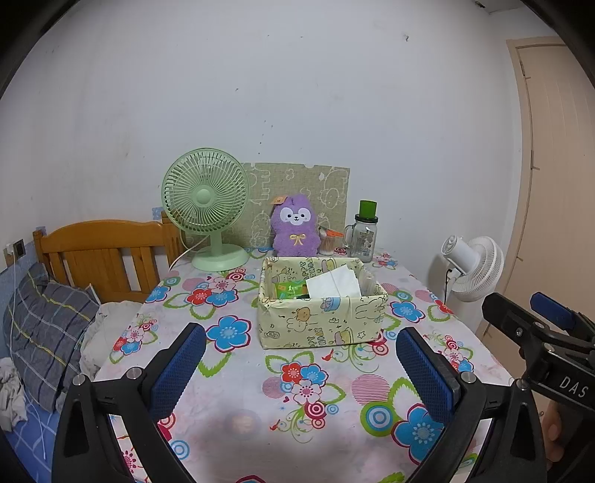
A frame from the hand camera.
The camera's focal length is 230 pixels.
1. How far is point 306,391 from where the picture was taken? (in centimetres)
27.7 centimetres, roughly.
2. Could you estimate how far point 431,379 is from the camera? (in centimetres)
About 7.1 centimetres.
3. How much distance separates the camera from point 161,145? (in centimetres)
Depth: 59.2 centimetres.
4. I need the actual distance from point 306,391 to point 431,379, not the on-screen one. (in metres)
About 0.248 metres apart.
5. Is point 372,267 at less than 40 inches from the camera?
yep
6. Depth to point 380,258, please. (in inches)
Maybe 29.0 inches.
